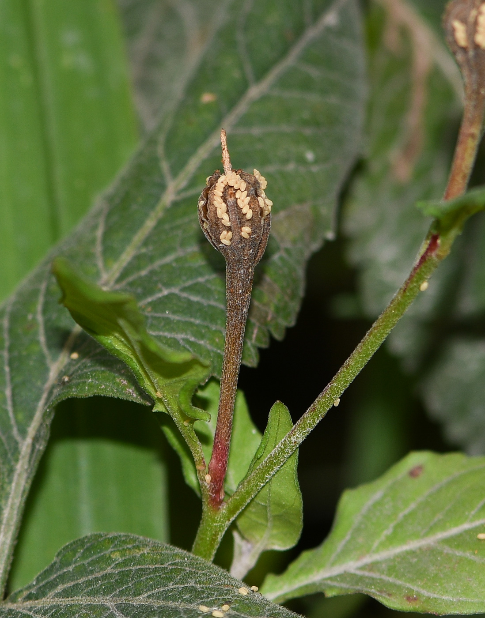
In the real world, the longest dimension of the long brown stem at (229, 372) is about 0.021 m.
The depth at the long brown stem at (229, 372) is 0.091 m.
